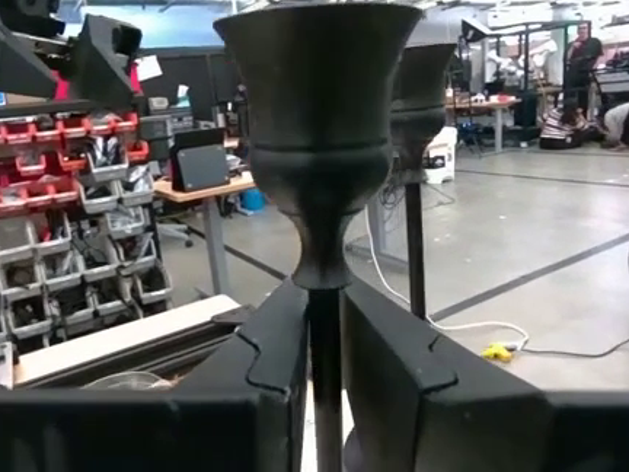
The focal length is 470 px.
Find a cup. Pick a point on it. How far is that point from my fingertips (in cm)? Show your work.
Where the fingertips would meet: at (319, 292), depth ≈ 10.9 cm
Cup: at (313, 66), depth ≈ 8.0 cm
Ahead = object depth - fingertip depth = 8.0 - 10.9 = -2.9 cm
Right of the fingertips ≈ -0.4 cm
Down from the fingertips ≈ -4.3 cm
Total distance = √(ahead² + right² + down²) = √((-2.9)² + (-0.4)² + (-4.3)²) = 5.2 cm
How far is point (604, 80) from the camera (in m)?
5.291
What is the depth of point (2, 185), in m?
1.983
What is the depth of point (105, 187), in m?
2.052
